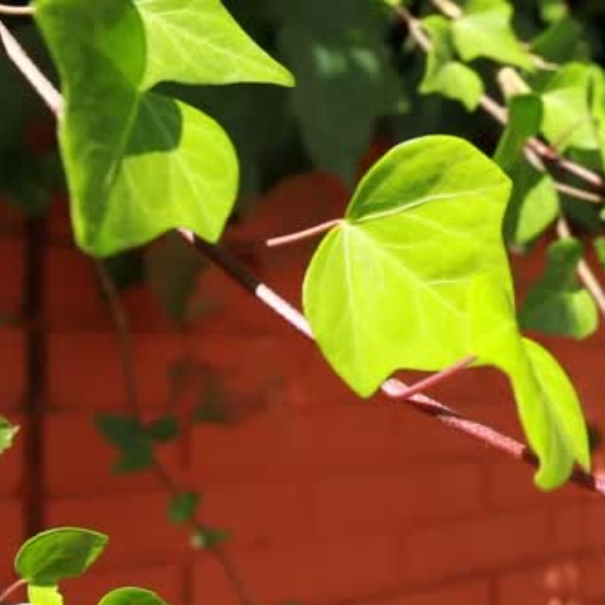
Along the camera's viewing axis, the large green leaf at 437,288 is 33.9 cm out.
Looking at the vine stem at 529,459 and the shaded leaf at 560,296, the one further back is the shaded leaf.
Ranking the spot at 364,370 and the spot at 111,428 by depth, the farther comes out as the spot at 111,428.
The distance between the camera and the spot at 91,76 comes out to 31.3 cm.
Along the camera's viewing axis, the spot at 100,442 is 57.7 cm out.
